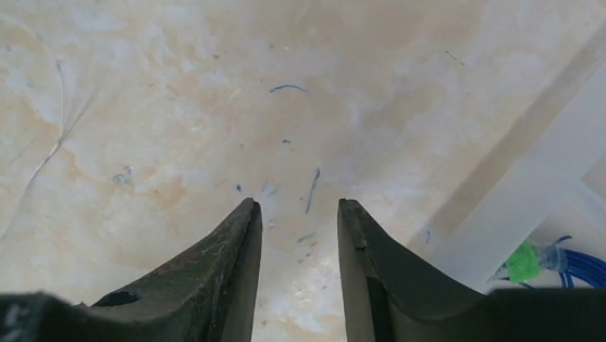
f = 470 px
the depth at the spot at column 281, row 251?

Around 25.7 cm.

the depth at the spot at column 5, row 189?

Around 25.8 cm.

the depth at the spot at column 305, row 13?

Around 23.4 cm.

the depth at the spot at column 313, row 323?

Around 26.3 cm.

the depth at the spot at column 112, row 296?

Around 7.8 cm.

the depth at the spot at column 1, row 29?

Around 24.3 cm.

